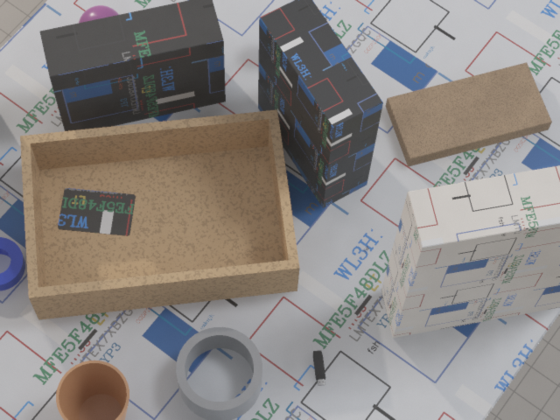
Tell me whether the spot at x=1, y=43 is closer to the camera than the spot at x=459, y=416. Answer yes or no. No.
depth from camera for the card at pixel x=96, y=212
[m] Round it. About 1.6 m.
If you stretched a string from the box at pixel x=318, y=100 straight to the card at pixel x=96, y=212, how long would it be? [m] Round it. About 0.3 m.
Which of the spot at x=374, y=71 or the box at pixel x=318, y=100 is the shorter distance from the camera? The box at pixel x=318, y=100.
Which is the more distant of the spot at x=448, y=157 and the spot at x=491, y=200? The spot at x=448, y=157.
